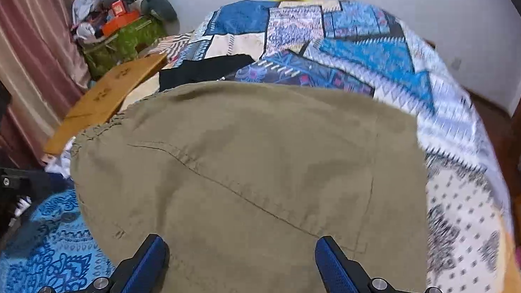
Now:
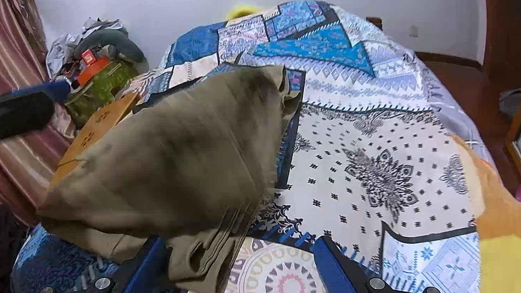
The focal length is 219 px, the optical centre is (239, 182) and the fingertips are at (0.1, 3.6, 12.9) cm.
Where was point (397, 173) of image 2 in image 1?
[444, 232]
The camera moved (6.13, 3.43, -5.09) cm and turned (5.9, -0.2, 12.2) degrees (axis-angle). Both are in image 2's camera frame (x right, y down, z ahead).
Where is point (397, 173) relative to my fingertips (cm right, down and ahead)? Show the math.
In image 1: (444, 232)
Lens distortion: too large to triangulate
Depth ≈ 21.1 cm
Right of the camera ≈ 18.8 cm
Down from the camera ≈ -1.2 cm
From the fingertips = (right, down, depth) - fingertips = (18.8, -1.2, 21.1) - (0.1, 3.6, 12.9) = (18.7, -4.8, 8.2) cm
Is that point where the fingertips would close? no
